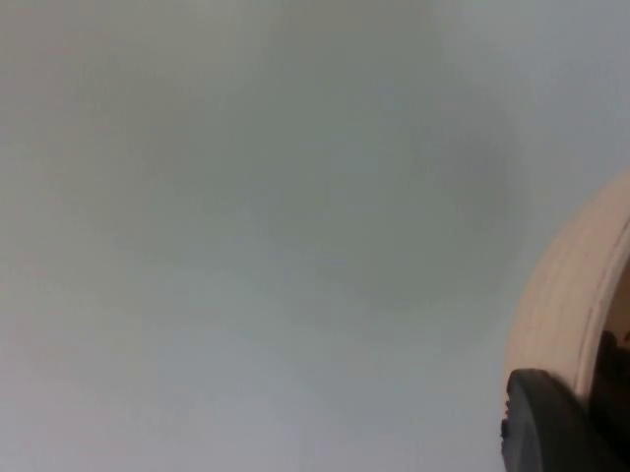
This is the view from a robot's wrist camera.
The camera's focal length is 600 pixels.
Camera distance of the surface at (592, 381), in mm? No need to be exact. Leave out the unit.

108

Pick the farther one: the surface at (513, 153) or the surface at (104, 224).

surface at (513, 153)

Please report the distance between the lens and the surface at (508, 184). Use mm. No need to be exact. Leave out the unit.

314

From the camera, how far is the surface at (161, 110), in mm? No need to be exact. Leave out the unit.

276

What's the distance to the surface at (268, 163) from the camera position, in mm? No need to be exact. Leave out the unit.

286

